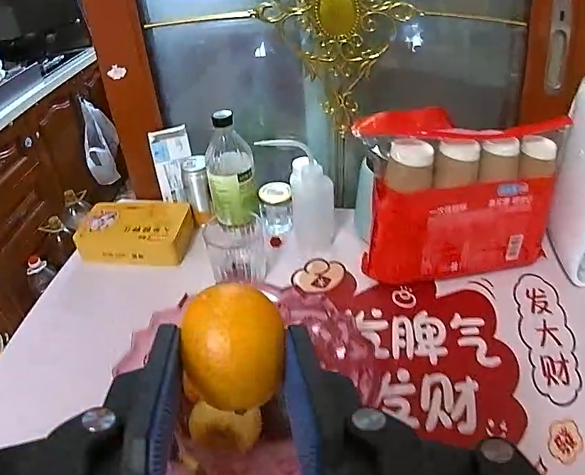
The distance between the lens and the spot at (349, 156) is 71.8 centimetres.
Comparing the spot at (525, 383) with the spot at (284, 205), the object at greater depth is the spot at (284, 205).
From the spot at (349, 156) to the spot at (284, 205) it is 14.7 centimetres.
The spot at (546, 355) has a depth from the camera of 48.6 centimetres.
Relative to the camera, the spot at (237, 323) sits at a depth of 11.2 centimetres.
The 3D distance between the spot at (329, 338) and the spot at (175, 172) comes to 40.1 centimetres.
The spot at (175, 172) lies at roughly 71.3 centimetres from the camera.
